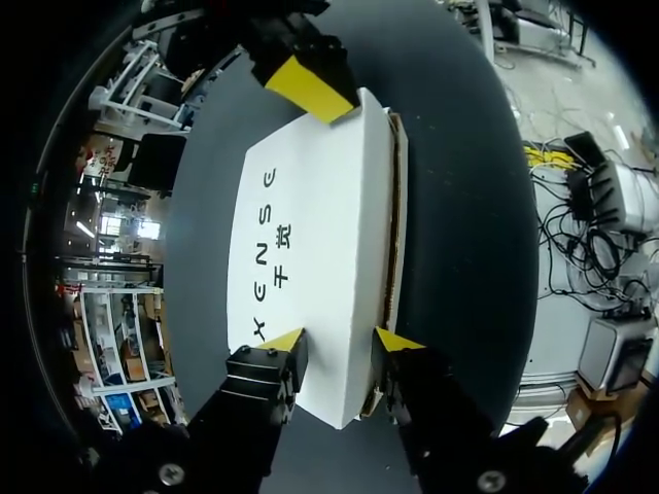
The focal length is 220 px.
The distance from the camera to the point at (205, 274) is 0.302 metres.
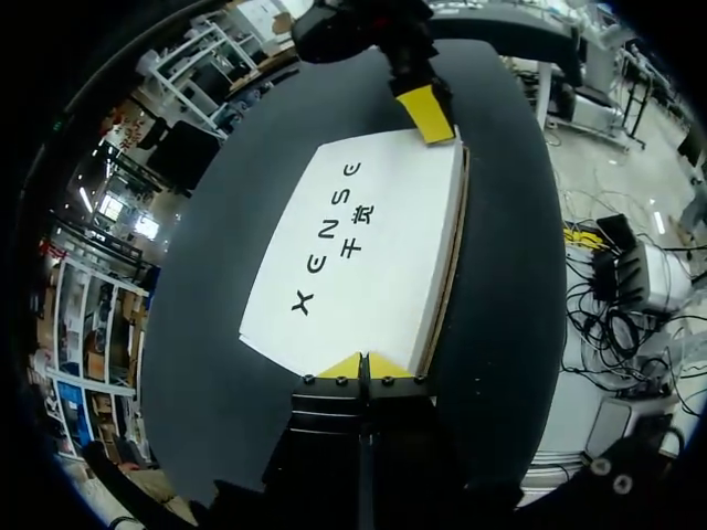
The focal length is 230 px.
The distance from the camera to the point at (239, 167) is 0.385 metres.
